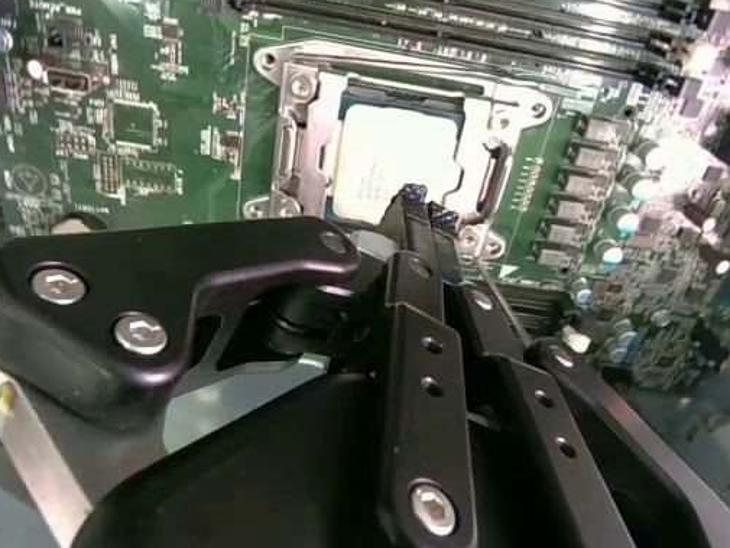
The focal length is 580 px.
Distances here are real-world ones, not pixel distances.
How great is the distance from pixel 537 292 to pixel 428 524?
7.41 inches

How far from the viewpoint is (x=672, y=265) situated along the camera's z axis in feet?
0.760

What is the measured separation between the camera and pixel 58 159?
20.9cm

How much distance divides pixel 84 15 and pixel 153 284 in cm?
14.7

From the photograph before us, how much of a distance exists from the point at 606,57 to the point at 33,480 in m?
0.194

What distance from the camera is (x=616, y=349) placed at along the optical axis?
0.805 feet

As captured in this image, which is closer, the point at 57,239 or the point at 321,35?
the point at 57,239

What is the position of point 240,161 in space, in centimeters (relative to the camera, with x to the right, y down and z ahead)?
(-4.5, -4.1, 20.9)

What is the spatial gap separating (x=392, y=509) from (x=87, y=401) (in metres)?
0.038

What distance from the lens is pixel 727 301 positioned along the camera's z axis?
239mm

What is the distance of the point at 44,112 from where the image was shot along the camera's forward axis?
20.0 cm

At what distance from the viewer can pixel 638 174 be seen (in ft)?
0.679

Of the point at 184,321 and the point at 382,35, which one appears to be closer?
the point at 184,321

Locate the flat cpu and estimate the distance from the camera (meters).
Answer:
(393, 161), 0.200 meters

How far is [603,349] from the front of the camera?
254mm

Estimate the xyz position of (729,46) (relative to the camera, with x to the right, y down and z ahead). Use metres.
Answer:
(0.121, -0.075, 0.186)

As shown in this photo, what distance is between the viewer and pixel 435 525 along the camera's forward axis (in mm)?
62

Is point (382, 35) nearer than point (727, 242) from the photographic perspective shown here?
Yes
